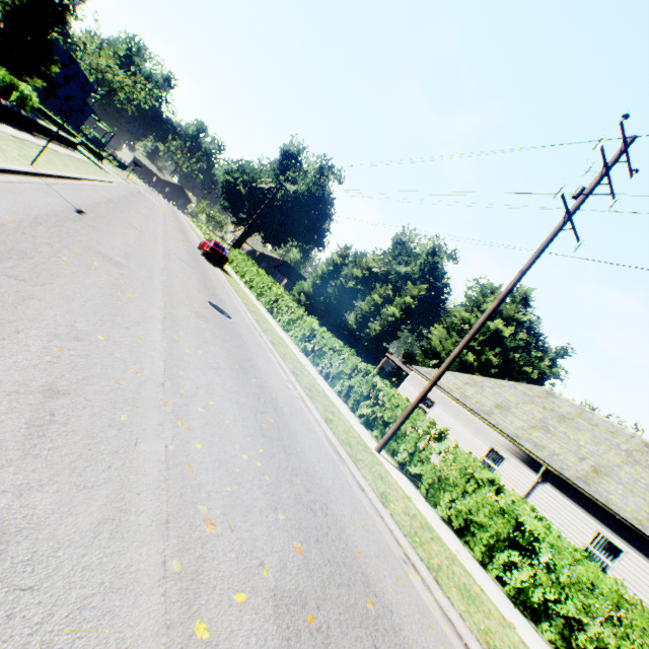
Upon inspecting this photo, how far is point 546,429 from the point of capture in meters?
17.2

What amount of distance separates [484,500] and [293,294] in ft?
126

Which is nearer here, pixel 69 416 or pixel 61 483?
pixel 61 483

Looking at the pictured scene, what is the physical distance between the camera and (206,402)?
5176 mm

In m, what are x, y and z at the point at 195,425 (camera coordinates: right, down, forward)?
(-1.75, 1.36, 4.38)

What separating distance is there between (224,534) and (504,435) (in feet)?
56.4

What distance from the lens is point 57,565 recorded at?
78.8 inches

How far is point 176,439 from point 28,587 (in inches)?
80.1

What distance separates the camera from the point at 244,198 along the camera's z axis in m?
52.5

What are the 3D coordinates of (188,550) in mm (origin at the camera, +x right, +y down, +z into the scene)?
(-1138, 1882, 2707)

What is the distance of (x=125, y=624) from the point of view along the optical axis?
1.98 meters

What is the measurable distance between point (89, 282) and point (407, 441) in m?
9.11

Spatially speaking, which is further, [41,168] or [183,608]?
[41,168]

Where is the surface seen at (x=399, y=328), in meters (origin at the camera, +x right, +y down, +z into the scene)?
(11.90, 0.57, 51.81)

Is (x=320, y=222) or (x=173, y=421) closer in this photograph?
(x=173, y=421)

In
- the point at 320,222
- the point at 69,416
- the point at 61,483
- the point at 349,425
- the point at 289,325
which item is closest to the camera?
the point at 61,483

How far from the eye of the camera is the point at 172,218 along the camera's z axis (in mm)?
40844

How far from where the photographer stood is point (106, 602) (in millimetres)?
2012

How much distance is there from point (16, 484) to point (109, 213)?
1431 centimetres

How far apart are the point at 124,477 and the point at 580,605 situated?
8121mm

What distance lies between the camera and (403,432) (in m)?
10.2

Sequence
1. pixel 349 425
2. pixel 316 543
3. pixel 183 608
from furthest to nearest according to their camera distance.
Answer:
pixel 349 425 > pixel 316 543 > pixel 183 608

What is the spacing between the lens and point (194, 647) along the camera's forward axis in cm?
213
